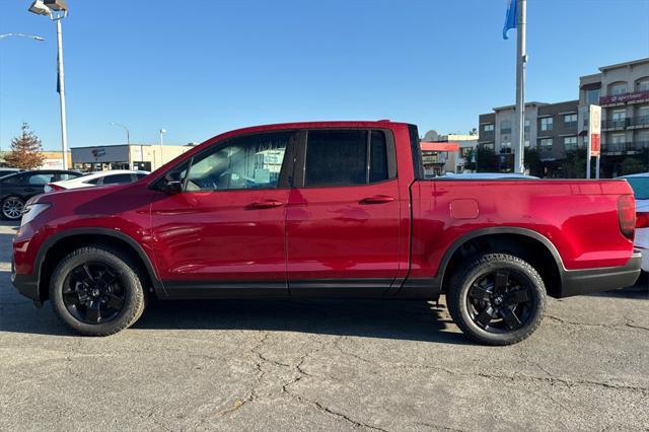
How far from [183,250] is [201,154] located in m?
0.88

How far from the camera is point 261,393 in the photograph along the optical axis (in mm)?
3643

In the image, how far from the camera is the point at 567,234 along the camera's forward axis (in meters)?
4.51

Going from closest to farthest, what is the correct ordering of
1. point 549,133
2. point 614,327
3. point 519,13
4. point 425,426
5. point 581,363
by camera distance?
point 425,426, point 581,363, point 614,327, point 519,13, point 549,133

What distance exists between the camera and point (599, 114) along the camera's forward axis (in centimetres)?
1622

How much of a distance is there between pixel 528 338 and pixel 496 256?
0.89 meters

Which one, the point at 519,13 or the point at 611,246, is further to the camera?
the point at 519,13

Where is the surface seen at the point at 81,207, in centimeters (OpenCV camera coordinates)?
(-218, -8, 469)

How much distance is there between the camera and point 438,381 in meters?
3.86

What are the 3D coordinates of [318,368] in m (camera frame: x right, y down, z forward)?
(-0.04, 1.19, 4.09)

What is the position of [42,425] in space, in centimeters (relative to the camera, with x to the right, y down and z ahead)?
(-173, 128, 321)

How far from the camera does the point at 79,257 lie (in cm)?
472

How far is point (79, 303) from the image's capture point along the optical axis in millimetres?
4855

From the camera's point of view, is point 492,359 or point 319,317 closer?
point 492,359

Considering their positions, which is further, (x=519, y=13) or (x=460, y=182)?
(x=519, y=13)

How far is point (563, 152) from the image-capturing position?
66.1 metres

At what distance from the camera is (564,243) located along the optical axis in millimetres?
4520

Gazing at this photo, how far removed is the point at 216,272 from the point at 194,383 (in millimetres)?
1110

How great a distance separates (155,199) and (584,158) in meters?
62.5

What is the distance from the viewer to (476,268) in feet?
15.0

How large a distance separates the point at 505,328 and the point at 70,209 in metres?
4.03

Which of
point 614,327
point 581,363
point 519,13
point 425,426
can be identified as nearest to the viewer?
point 425,426

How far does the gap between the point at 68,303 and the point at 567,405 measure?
4.22 meters
